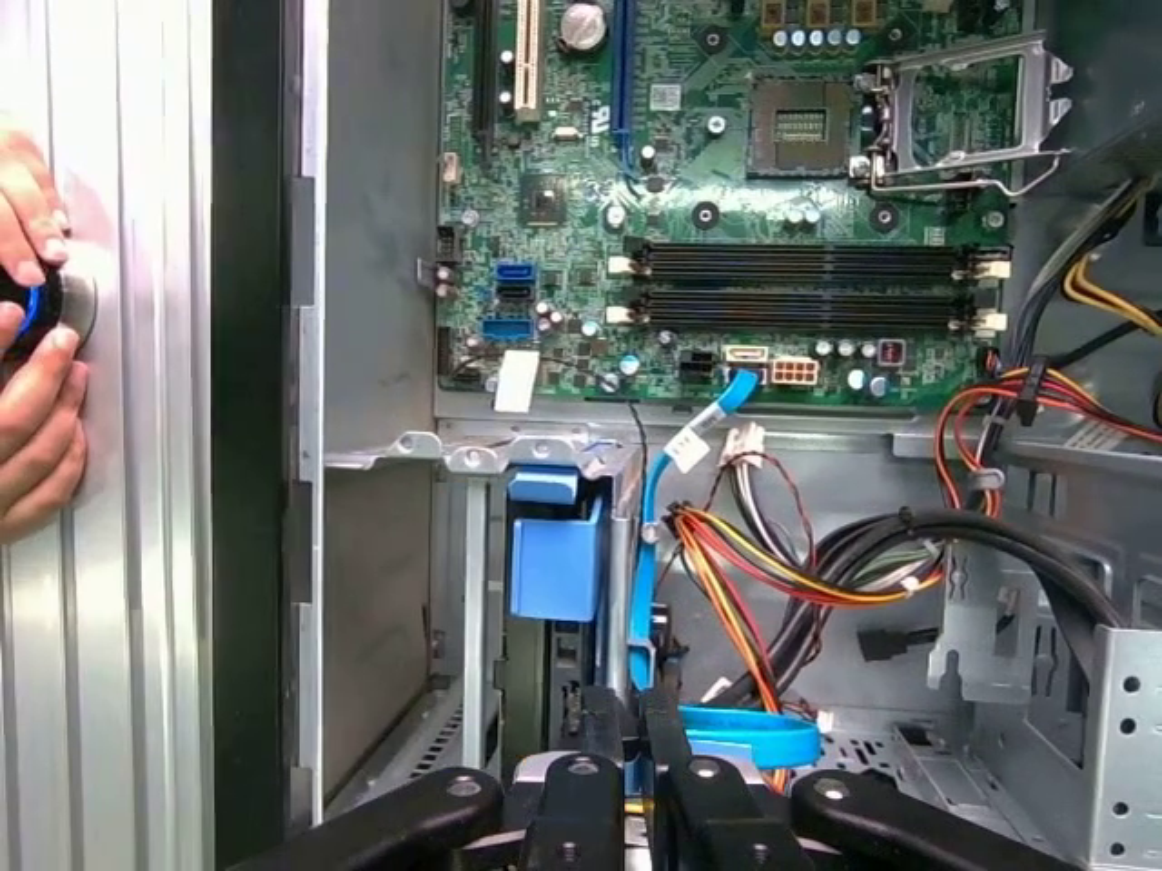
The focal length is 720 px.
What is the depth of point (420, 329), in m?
0.319
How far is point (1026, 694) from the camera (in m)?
0.265
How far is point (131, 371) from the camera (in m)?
0.371
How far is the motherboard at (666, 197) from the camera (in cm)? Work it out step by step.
Actual size ~ 24.3 cm
Edges: (442, 192), (1010, 206)
Size in the image = sqrt((1010 - 442)**2 + (206 - 192)**2) = 568 px
Distance = focal length * actual size / size in the image = 720 * 24.3 / 568 = 30.8 cm
